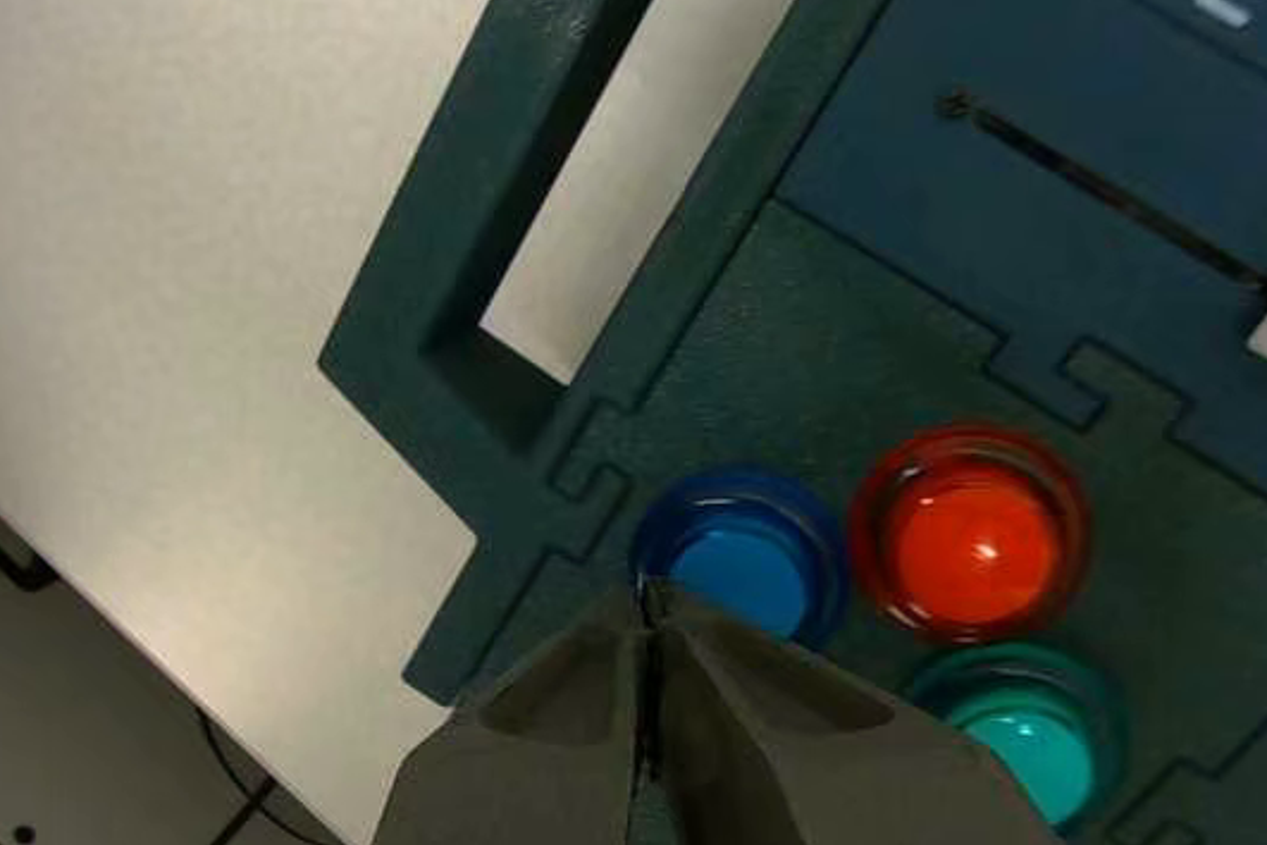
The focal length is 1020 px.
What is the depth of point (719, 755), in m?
0.099
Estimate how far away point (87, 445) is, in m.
0.277
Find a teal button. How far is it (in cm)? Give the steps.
Pixel: (1015, 719)
Endpoints: (988, 692), (1091, 795)
Apparent size = sqrt((1091 - 988)**2 + (795 - 692)**2) = 146 px
True size ~ 2.0 cm
Distance = focal length * true size / apparent size = 1020 * 2.0 / 146 = 14.0 cm
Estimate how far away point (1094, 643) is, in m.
0.144
